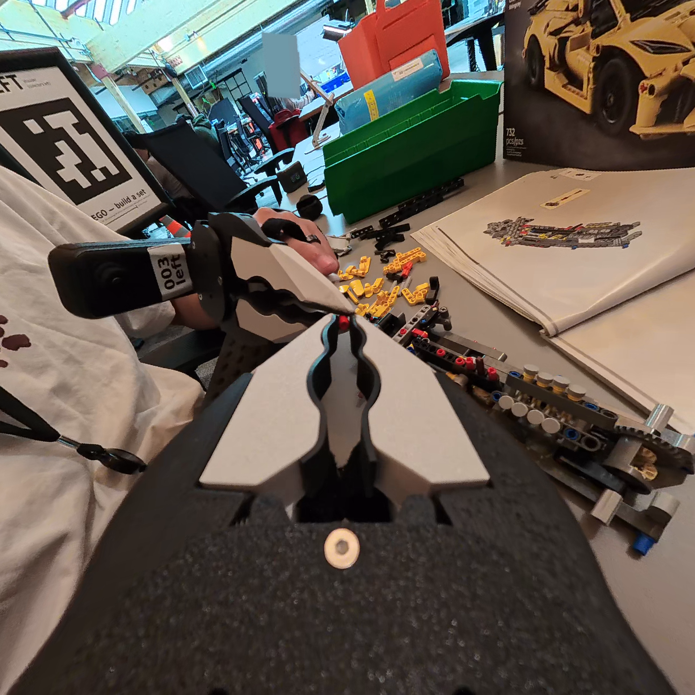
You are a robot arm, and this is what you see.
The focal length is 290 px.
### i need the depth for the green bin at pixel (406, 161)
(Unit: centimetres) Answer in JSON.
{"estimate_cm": 46.9}

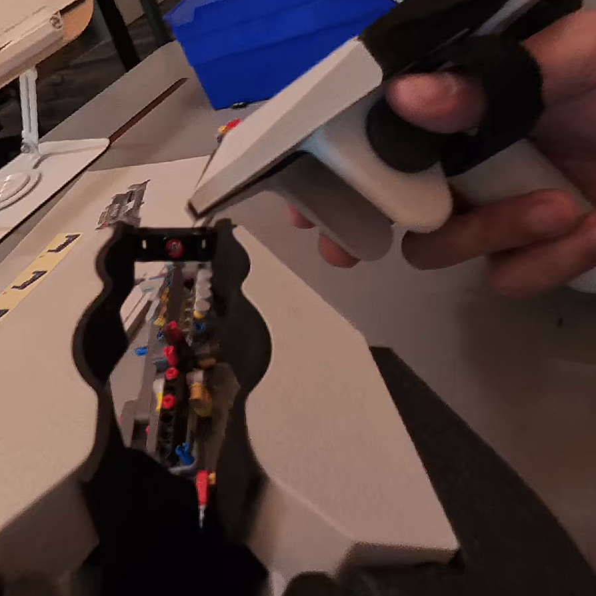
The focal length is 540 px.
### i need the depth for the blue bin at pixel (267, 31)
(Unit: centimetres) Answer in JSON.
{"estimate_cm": 47.6}

